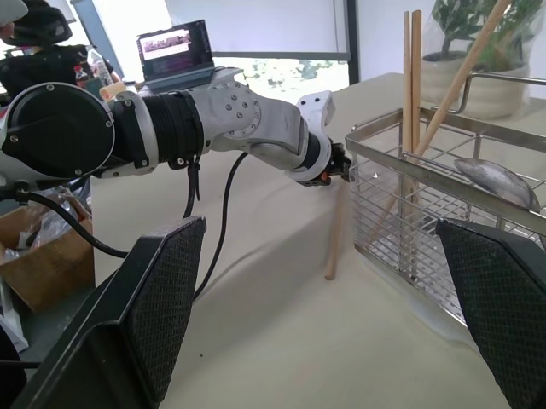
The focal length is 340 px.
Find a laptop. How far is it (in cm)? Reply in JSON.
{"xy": [175, 47], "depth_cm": 134.8}
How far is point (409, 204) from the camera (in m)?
0.27
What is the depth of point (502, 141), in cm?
25.8
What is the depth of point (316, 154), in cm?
36.9
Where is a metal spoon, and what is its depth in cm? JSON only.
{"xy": [495, 179], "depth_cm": 18.6}
